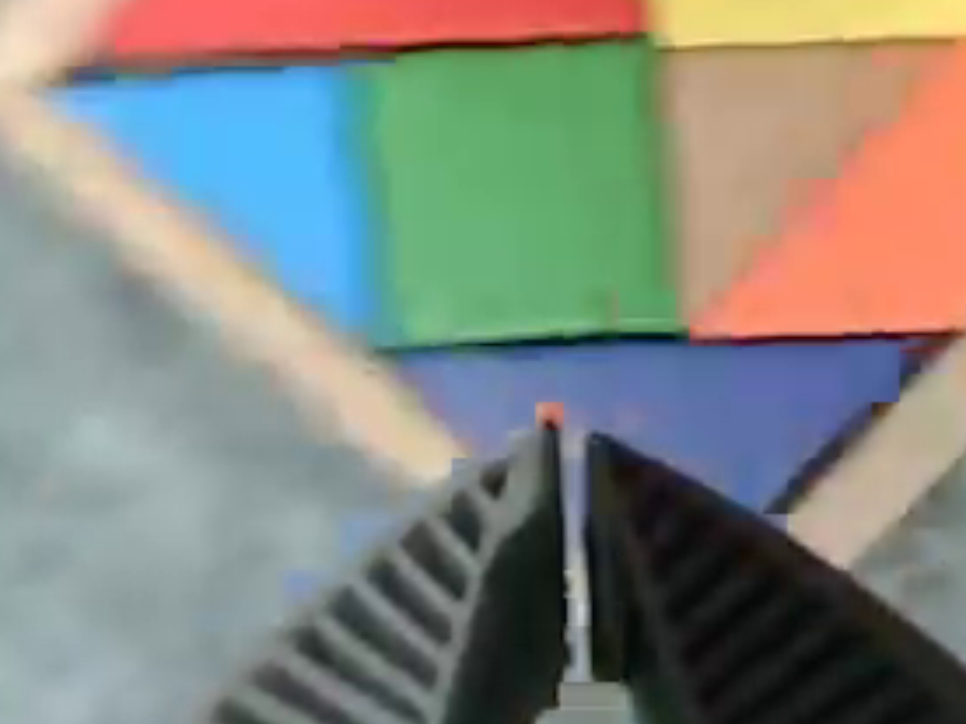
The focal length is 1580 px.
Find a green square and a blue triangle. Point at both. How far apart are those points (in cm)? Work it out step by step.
Green square: pixel (516, 152), depth ≈ 18.2 cm
Blue triangle: pixel (236, 141), depth ≈ 18.3 cm
Offset in the image plane ≈ 3.2 cm
Depth offset = 18.3 - 18.2 = 0.1 cm
Straight-line distance = √(offset in the image plane² + depth offset²) = √(3.2² + 0.1²) = 3.2 cm
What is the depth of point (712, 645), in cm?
10.4
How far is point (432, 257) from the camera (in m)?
0.19
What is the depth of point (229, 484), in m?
0.20
